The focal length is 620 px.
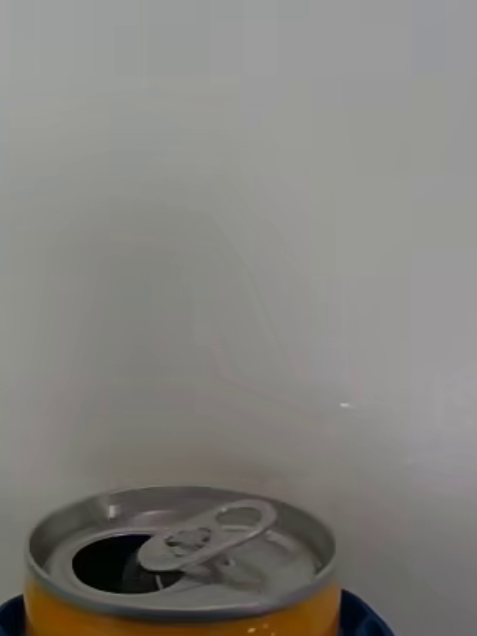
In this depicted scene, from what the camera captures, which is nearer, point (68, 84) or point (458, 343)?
point (458, 343)

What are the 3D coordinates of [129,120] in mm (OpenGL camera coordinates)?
(-27, 48, -155)

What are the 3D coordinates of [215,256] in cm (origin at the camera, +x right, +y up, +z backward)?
(-0.6, 1.4, -14.8)

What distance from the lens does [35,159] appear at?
15.8 centimetres

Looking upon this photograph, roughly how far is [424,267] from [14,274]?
0.326 feet

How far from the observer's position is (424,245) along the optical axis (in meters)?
0.141

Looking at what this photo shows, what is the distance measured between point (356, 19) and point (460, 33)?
0.023 meters

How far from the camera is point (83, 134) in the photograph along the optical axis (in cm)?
15.7

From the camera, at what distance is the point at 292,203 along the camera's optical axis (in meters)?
0.146

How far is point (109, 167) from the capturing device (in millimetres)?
155

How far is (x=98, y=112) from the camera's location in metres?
0.157

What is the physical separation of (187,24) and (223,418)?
95 mm

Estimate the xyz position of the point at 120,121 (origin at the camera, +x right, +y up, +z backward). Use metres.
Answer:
(-0.030, 0.048, -0.155)

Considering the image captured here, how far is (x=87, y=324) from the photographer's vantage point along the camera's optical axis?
0.498 feet

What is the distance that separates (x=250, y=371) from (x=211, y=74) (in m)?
0.072

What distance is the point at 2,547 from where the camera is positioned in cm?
15.0

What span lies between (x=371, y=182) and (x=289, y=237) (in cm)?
2.1

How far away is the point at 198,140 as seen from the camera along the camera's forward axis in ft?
0.497

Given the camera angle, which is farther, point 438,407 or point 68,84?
point 68,84

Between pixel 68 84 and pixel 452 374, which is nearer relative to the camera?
pixel 452 374

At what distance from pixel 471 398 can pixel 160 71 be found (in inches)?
4.15
